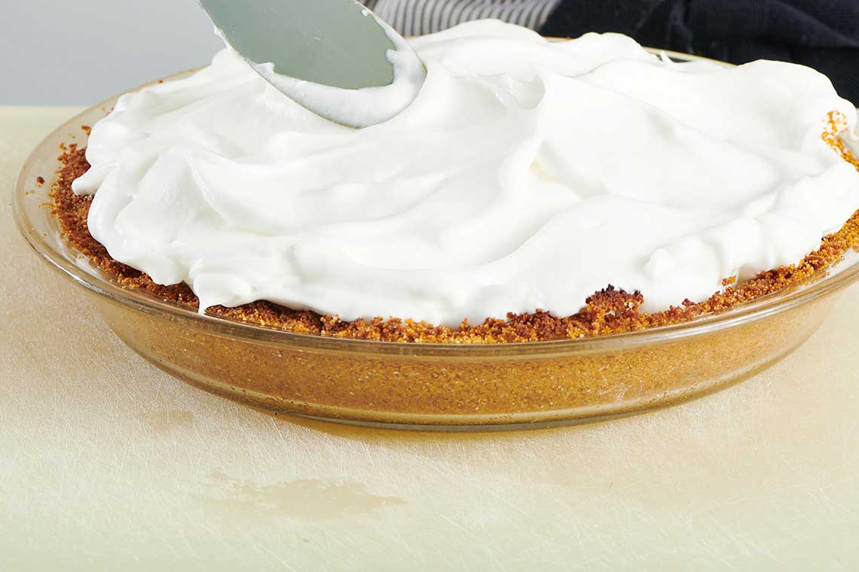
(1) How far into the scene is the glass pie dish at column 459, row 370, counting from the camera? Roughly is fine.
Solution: 52 cm
